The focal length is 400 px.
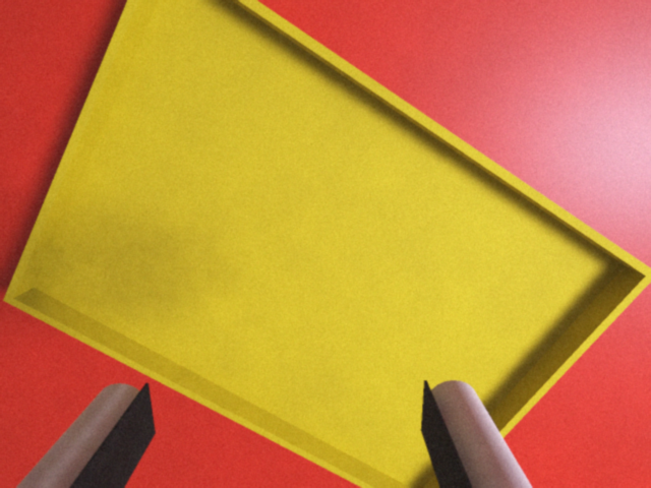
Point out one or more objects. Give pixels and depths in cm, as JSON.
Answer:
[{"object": "tray", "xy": [305, 244], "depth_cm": 20.5}]

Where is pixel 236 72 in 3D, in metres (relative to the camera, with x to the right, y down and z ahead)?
(-0.041, -0.079, 0.182)

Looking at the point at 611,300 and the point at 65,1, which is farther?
the point at 611,300

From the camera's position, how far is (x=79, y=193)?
201 mm

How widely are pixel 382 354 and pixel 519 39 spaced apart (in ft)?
0.55

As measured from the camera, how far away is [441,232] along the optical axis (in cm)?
20.1

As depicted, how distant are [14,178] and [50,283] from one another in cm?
5.7

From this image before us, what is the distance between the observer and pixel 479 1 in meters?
0.17

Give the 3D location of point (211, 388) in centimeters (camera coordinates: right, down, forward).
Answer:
(-6.5, 8.2, 22.6)

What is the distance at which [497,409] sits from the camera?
0.23m

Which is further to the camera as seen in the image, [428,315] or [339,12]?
[428,315]

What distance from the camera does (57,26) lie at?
0.18 m

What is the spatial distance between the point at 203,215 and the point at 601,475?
0.28 meters

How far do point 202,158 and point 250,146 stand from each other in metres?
0.02

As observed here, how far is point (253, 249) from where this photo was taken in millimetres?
207

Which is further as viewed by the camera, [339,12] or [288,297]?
[288,297]

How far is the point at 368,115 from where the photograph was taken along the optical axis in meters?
0.19

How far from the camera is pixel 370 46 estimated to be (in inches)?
7.10
